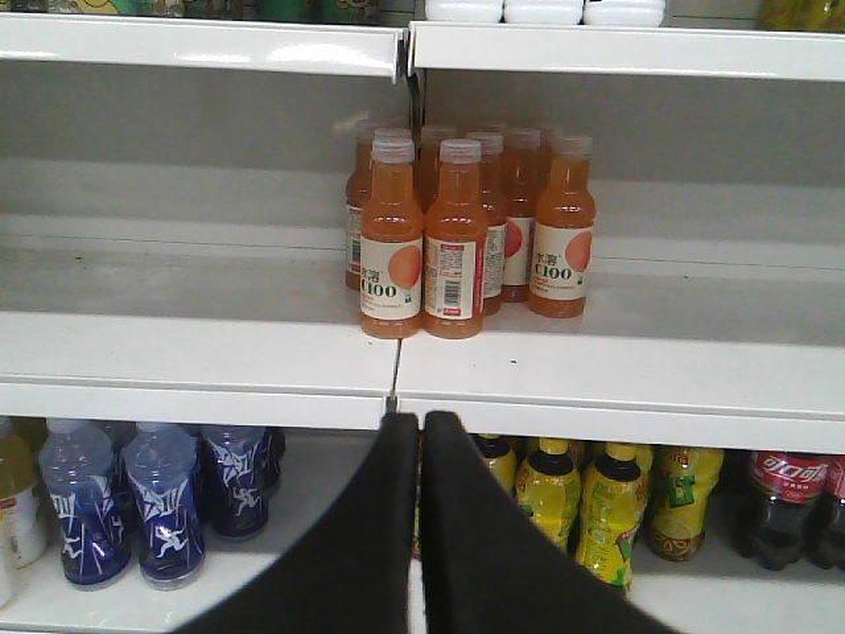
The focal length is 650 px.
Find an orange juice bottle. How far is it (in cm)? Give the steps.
Position in the image: (456, 221)
Endpoints: (454, 337), (457, 139)
Size in the image = √((457 - 454)² + (337 - 139)²) = 198 px
Real size ≈ 19.5 cm
Depth = focal length · real size / size in the image = 650 · 19.5 / 198 = 64.0 cm
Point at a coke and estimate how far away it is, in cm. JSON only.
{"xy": [784, 482], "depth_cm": 73.4}
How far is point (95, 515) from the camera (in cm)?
70.1
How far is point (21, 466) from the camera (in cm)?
71.4
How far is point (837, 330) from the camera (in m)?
0.719
